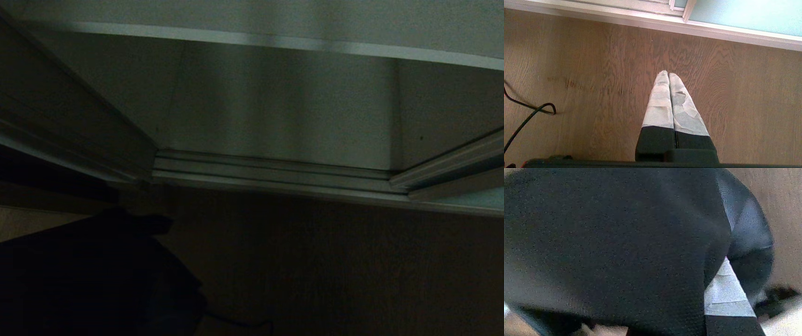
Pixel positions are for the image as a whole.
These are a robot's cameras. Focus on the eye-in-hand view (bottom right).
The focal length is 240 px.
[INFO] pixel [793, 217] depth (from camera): 84.6 cm
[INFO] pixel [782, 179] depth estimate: 80.8 cm
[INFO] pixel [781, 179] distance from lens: 80.5 cm
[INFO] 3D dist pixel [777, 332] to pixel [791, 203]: 53.9 cm
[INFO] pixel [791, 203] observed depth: 83.4 cm
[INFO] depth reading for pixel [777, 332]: 49.3 cm
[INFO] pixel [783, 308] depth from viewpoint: 54.0 cm
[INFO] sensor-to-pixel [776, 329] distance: 50.2 cm
